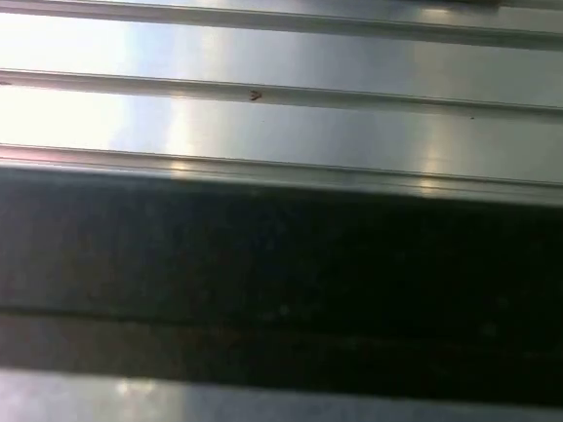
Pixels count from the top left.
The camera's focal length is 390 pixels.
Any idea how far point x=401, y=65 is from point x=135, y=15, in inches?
6 in
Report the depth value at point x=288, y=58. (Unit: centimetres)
20 cm
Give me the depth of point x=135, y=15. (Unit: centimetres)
21 cm
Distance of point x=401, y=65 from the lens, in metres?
0.20 m
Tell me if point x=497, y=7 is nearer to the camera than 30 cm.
Yes
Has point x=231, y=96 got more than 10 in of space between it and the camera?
No
